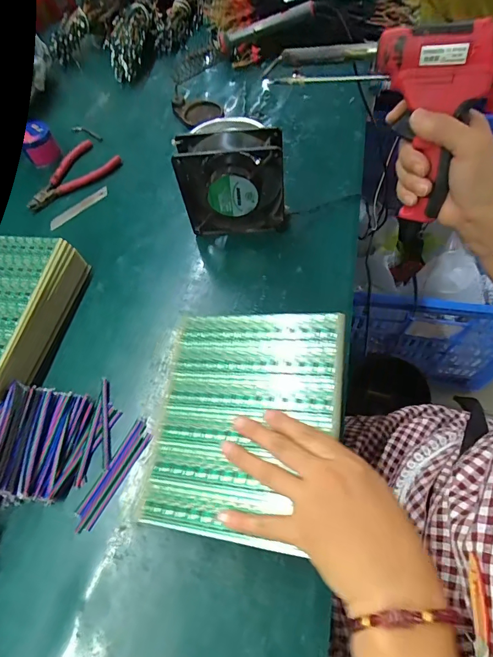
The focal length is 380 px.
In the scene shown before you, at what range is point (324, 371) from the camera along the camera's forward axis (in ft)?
1.065

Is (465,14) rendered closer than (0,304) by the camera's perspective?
No

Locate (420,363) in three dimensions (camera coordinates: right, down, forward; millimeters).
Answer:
(457, 93, 996)

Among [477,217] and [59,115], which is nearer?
[477,217]

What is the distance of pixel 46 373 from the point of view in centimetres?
43.1

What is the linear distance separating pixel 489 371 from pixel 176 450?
896 mm

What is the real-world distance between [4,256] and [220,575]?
1.358ft

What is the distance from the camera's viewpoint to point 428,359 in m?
0.964

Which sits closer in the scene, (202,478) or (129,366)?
(202,478)

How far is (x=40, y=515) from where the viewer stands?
0.349 metres

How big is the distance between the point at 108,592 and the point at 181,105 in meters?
0.671

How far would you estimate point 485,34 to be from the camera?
27.4 centimetres

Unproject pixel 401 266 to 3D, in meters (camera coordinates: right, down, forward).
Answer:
(0.440, -0.177, 1.072)

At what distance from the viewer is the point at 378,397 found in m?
1.036

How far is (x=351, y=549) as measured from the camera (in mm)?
244

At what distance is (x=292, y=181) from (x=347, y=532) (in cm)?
43.7

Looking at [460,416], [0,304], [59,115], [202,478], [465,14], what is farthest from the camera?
[465,14]

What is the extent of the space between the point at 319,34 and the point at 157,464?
62.4 centimetres

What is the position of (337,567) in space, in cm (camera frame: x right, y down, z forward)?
(5.9, 15.5, 24.5)

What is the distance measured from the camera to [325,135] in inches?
22.96

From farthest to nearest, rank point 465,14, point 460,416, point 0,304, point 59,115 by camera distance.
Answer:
point 465,14 > point 59,115 > point 460,416 > point 0,304

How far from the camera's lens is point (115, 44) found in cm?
66.3

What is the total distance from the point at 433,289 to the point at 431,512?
2.314 feet
